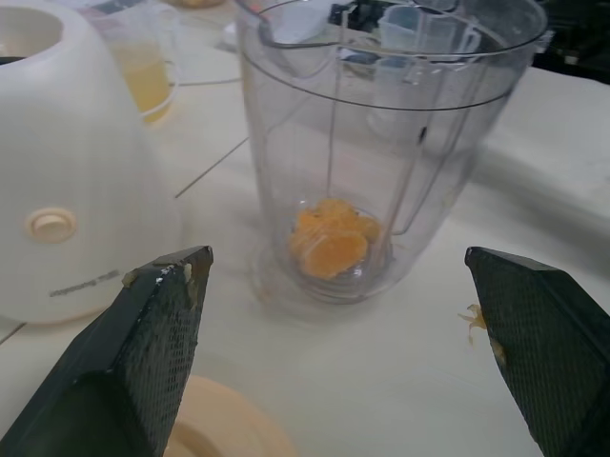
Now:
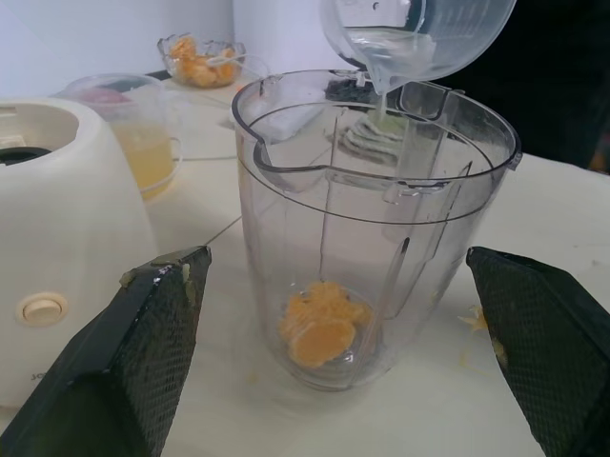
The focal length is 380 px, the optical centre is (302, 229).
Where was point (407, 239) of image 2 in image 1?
[424, 129]
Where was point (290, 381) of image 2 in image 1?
[301, 295]
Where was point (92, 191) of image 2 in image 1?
[87, 101]
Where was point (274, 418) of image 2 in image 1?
[287, 329]
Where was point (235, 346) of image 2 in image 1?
[246, 264]
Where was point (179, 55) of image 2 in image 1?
out of view
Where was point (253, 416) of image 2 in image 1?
[266, 328]
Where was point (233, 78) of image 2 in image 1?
out of view
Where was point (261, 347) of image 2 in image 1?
[271, 265]
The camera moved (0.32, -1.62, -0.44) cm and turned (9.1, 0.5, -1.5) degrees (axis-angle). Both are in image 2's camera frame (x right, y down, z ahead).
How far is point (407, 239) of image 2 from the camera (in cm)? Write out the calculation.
Match in image 1: (424, 129)
Lens distortion: small
Corrected for the turn = (424, 129) rotated by (-9.1, -0.5, 1.5) degrees = (419, 195)
Disparity in y = 195 - 239 = -44 px
Pixels from centre = 195 - 229 = -34 px
Depth = (focal length * move down - pixels from centre * move ahead) / disparity = (380 * (-1.62) - (-34) * (-0.44)) / (-44) = (-615.6 - 14.96) / (-44) = -630.56 / (-44) = 14.3 cm
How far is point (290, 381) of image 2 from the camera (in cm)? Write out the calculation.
Match in image 1: (301, 295)
Lens distortion: small
Corrected for the turn = (301, 295) rotated by (-9.1, -0.5, 1.5) degrees = (295, 359)
Disparity in y = 359 - 381 = -22 px
Pixels from centre = 359 - 229 = 130 px
Depth = (focal length * move down - pixels from centre * move ahead) / disparity = (380 * (-1.62) - 130 * (-0.44)) / (-22) = (-615.6 - (-57.2)) / (-22) = -558.4 / (-22) = 25.4 cm
